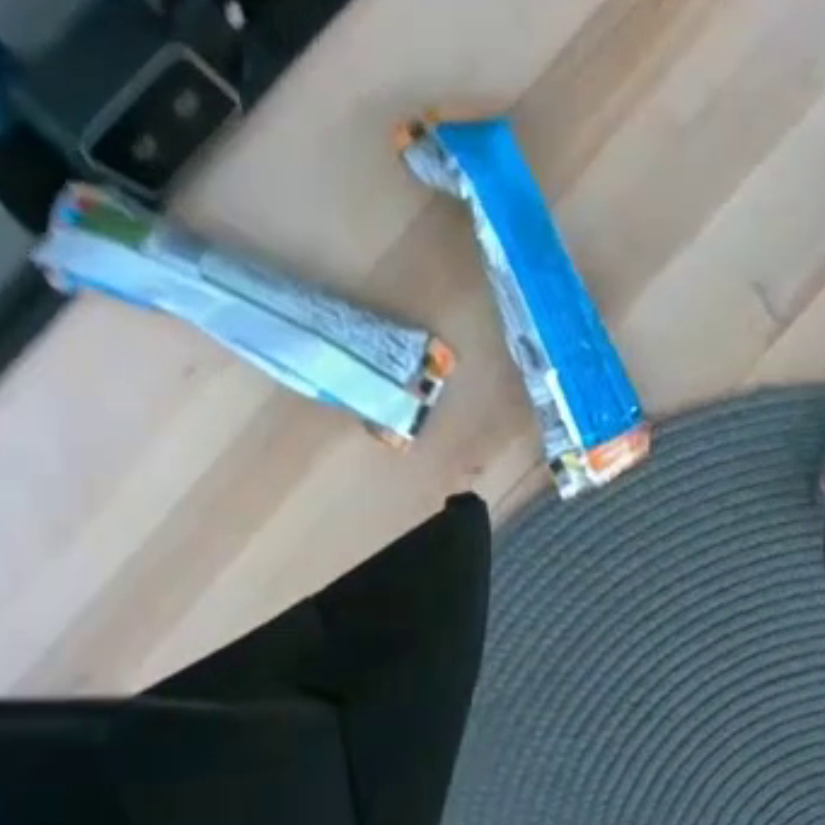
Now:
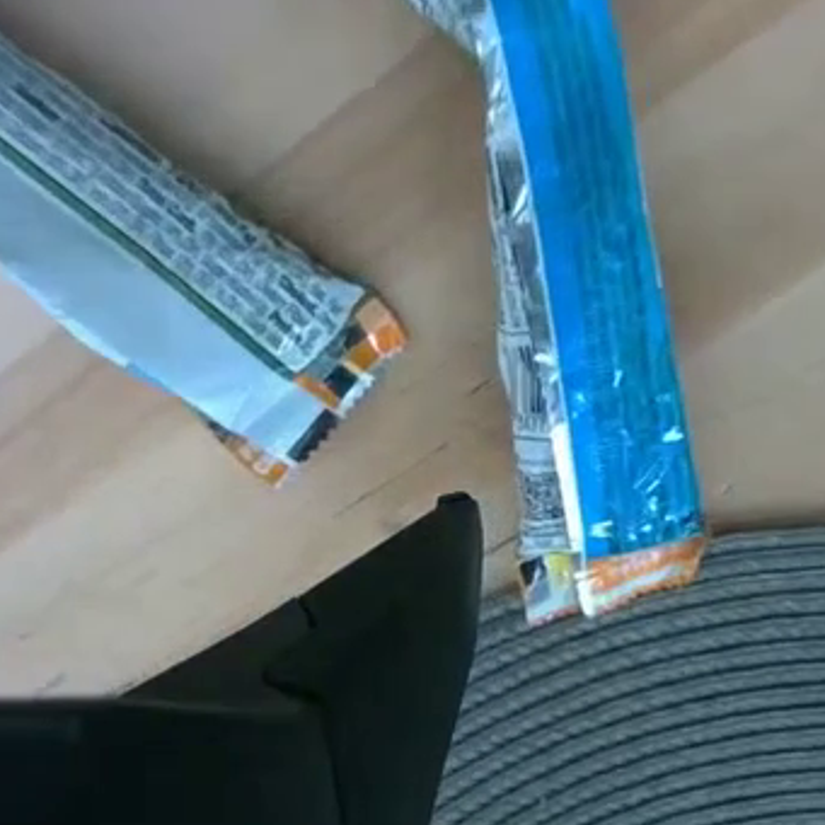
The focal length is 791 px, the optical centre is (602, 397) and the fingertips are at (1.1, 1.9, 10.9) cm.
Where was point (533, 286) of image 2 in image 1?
[518, 307]
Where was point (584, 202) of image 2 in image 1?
[536, 259]
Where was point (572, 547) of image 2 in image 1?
[574, 444]
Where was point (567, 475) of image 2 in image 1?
[561, 401]
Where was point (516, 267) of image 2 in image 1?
[508, 299]
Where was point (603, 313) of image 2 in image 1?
[558, 309]
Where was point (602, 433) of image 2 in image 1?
[574, 376]
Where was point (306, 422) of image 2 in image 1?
[413, 412]
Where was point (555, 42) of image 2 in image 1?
[500, 182]
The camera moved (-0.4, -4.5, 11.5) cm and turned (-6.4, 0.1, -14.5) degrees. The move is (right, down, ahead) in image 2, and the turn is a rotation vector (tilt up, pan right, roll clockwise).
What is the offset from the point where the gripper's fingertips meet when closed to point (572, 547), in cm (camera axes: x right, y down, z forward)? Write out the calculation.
Same point in image 1: (574, 444)
Lens distortion: small
Without the rotation = (574, 444) rotated by (6.4, -0.1, 14.5) degrees = (573, 348)
Parallax in y = 348 - 547 = -199 px
Pixels from centre = 348 - 397 = -49 px
Depth = (focal length * move down - pixels from centre * move ahead) / parallax = (791 * (-4.5) - (-49) * 11.5) / (-199) = (-3559.5 - (-563.5)) / (-199) = -2996 / (-199) = 15.1 cm
Right of the camera = (x - centre x) * depth / focal length = (572 - 602) * 15.1 / 791 = -0.6 cm
Down from the camera = (y - centre y) * depth / focal length = (547 - 397) * 15.1 / 791 = 2.9 cm
From the fingertips = (right, down, depth) - fingertips = (-0.6, 2.9, 15.1) - (1.1, 1.9, 10.9) = (-1.7, 1.0, 4.2) cm
Between the fingers? no
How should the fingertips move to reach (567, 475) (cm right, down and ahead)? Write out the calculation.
Same point in image 1: (561, 401)
Lens distortion: small
Without the rotation = (561, 401) rotated by (6.4, -0.1, 14.5) degrees = (571, 303)
Parallax in y = 303 - 475 = -172 px
Pixels from centre = 303 - 397 = -94 px
Depth = (focal length * move down - pixels from centre * move ahead) / parallax = (791 * (-4.5) - (-94) * 11.5) / (-172) = (-3559.5 - (-1081)) / (-172) = -2478.5 / (-172) = 14.4 cm
Right of the camera = (x - centre x) * depth / focal length = (567 - 602) * 14.4 / 791 = -0.6 cm
Down from the camera = (y - centre y) * depth / focal length = (475 - 397) * 14.4 / 791 = 1.4 cm
From the fingertips = (right, down, depth) - fingertips = (-0.6, 1.4, 14.4) - (1.1, 1.9, 10.9) = (-1.7, -0.5, 3.5) cm
Between the fingers? no
